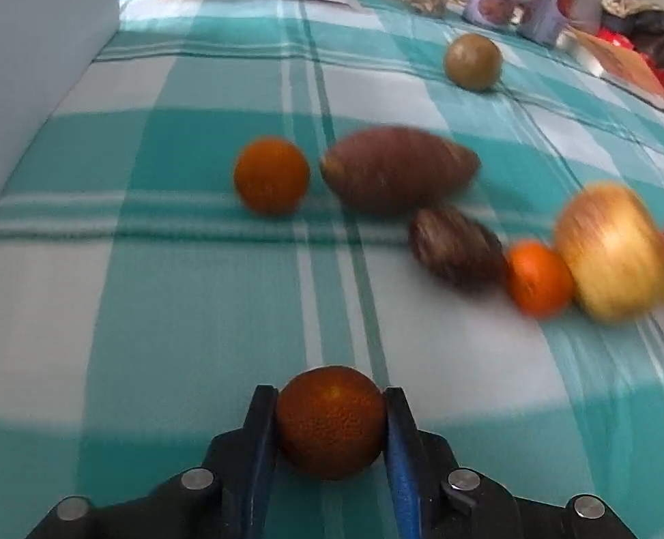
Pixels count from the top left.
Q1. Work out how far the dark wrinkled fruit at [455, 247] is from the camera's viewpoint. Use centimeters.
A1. Approximately 15.4 centimeters

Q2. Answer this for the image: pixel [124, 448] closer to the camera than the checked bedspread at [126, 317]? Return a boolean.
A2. True

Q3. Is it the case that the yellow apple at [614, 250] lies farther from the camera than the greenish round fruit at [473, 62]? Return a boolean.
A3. False

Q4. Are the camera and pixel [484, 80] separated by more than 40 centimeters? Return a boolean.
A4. False

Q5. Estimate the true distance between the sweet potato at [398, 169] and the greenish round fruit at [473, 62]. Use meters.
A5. Approximately 0.188 meters

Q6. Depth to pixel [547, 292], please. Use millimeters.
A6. Approximately 158 millimeters

